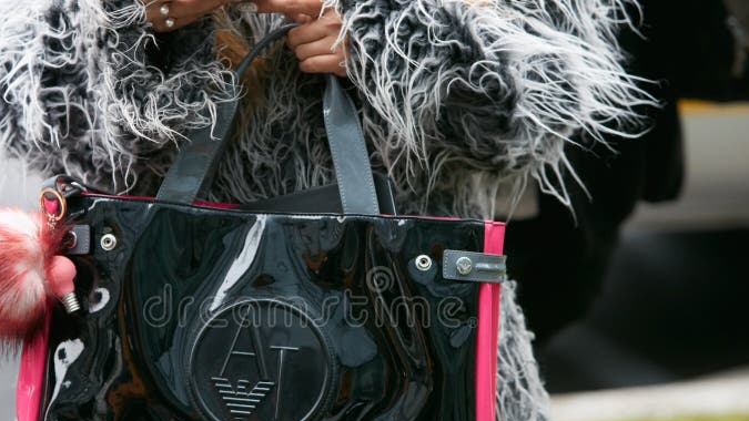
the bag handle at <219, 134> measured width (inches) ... 6.3
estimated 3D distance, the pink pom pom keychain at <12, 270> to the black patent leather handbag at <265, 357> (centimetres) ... 21.5
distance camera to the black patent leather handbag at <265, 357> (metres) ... 1.310
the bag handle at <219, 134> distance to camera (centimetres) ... 135.3
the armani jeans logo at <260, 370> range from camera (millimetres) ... 1311
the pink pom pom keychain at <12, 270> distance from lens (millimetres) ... 1310
